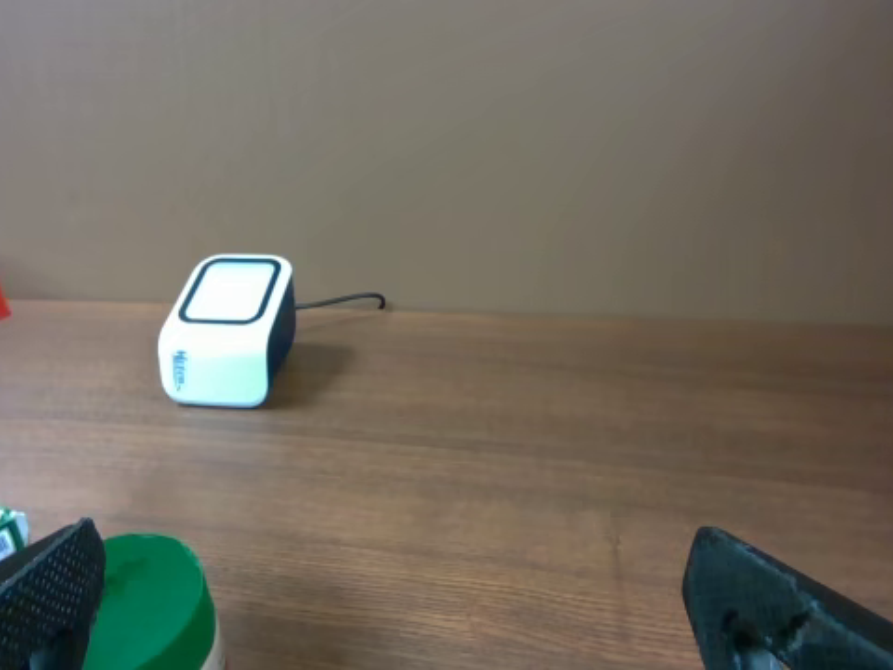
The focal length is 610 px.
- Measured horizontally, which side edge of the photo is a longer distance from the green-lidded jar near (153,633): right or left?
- Right
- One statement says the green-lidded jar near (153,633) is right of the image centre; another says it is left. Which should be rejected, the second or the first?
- The first
